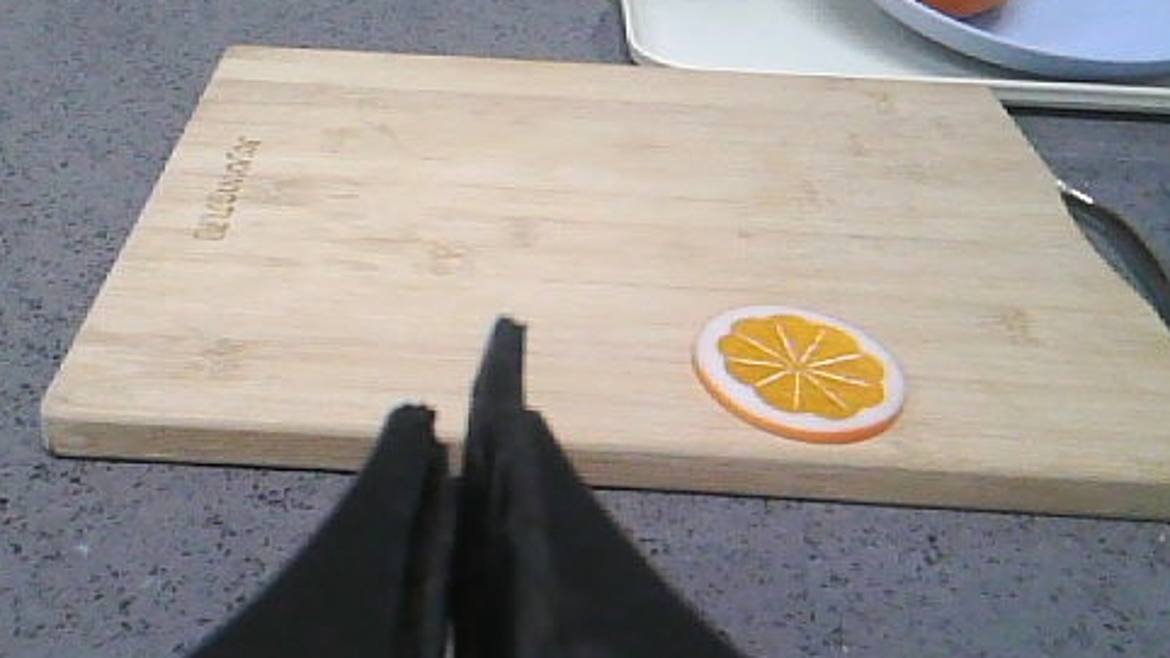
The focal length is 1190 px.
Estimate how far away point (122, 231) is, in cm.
42.2
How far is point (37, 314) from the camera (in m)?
0.379
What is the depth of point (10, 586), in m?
0.289
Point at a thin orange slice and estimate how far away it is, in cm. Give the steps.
Position in the image: (785, 367)
Endpoints: (698, 344), (901, 402)
Apparent size = √((901 - 698)² + (402 - 344)²) = 211 px
True size ≈ 5.7 cm
Depth = focal length × true size / apparent size = 1190 × 5.7 / 211 = 32.1 cm
